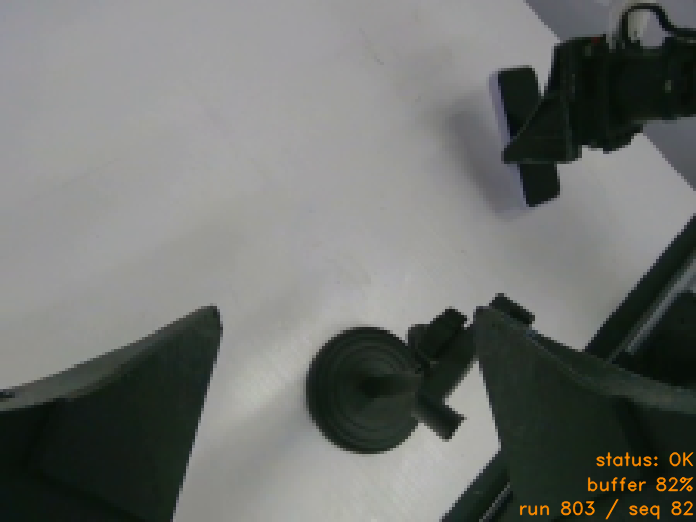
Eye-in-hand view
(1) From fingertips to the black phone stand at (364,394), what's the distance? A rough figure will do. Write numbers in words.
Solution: twenty-five centimetres
